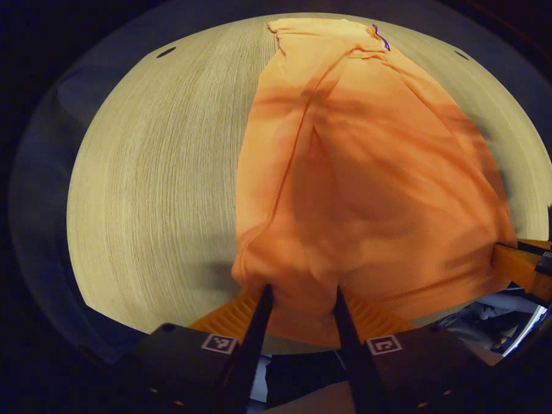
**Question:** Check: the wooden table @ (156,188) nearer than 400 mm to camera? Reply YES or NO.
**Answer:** YES

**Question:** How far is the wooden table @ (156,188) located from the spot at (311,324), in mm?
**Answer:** They're about 198 mm apart.

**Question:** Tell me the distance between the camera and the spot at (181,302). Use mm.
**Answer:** Estimated at 154 mm.

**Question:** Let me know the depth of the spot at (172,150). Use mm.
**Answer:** Its depth is about 169 mm.

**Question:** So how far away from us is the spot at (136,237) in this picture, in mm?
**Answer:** It's roughly 165 mm from the lens.

